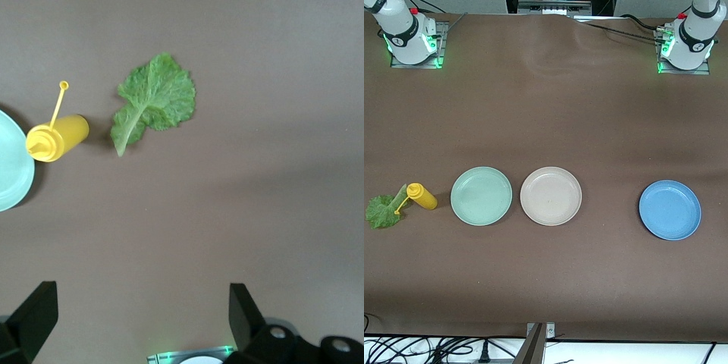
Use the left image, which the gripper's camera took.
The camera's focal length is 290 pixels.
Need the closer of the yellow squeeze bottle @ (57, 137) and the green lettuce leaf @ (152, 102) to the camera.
yellow squeeze bottle
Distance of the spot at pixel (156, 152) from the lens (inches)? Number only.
20.2
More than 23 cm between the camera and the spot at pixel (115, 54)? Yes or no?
yes
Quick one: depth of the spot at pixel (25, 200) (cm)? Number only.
52.5
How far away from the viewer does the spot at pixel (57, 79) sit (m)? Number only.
0.464
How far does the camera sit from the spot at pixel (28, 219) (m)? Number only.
0.537
